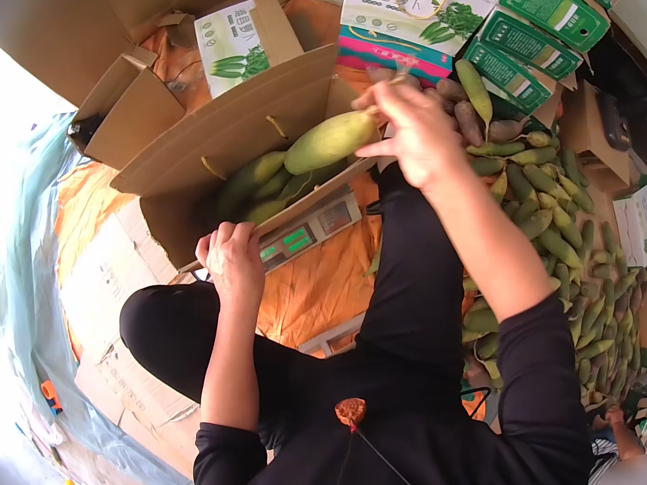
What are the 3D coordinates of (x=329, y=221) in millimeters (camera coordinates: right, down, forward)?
(15, -53, 717)

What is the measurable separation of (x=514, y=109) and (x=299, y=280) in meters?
0.88

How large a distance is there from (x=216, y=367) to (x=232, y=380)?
29mm

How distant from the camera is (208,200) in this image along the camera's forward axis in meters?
0.51

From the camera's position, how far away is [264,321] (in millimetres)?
750

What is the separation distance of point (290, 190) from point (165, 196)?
10.35 inches

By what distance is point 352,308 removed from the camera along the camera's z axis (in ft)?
2.47

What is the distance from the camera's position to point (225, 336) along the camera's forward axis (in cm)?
33.6

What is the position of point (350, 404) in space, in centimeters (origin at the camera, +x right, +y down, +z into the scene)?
(2.9, 18.7, 29.1)

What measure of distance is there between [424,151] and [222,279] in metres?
0.28

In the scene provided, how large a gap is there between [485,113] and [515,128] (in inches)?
5.19

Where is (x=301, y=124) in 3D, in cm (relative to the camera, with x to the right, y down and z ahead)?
(-4.1, -21.2, 48.4)

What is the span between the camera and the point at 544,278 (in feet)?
0.77

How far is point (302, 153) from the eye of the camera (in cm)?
38.7

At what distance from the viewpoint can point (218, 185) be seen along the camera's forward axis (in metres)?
0.53

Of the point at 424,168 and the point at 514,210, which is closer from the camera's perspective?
the point at 424,168

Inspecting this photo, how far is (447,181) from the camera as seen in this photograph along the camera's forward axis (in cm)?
23.6

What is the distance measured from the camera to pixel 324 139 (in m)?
0.33

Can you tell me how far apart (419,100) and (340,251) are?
0.54 metres
